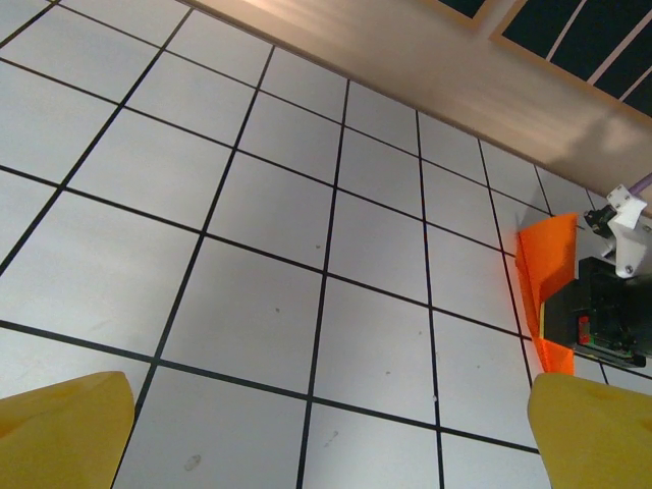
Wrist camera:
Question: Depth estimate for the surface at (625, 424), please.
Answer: 6.8 cm.

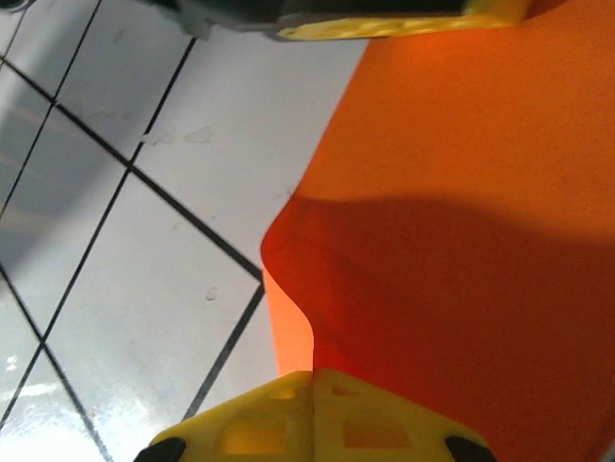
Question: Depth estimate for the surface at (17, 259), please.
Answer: 23.8 cm.

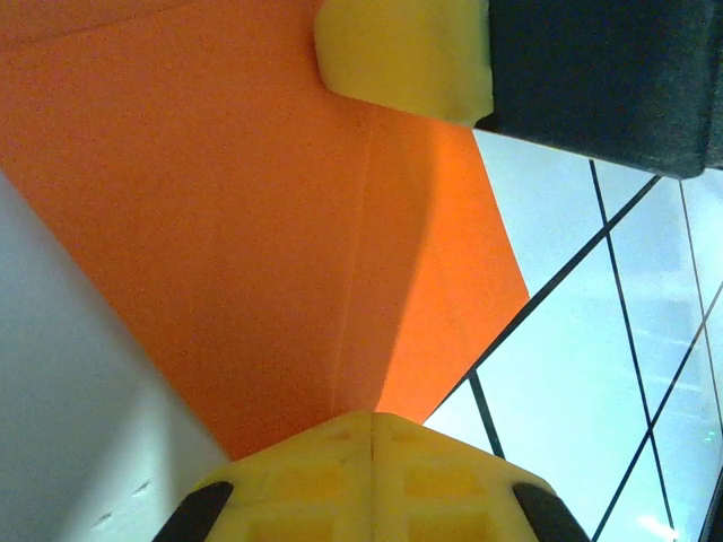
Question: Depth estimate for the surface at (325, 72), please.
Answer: 8.9 cm.

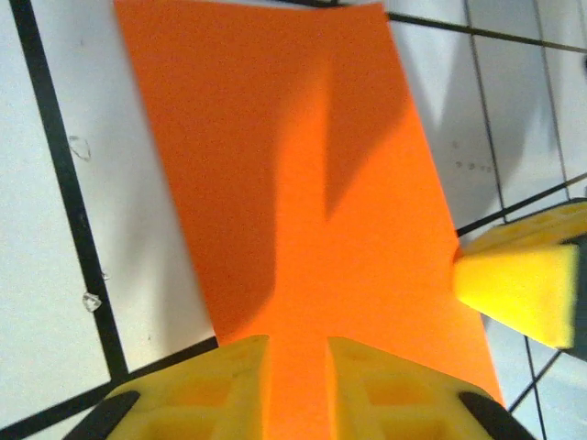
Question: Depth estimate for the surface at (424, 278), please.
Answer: 15.0 cm.

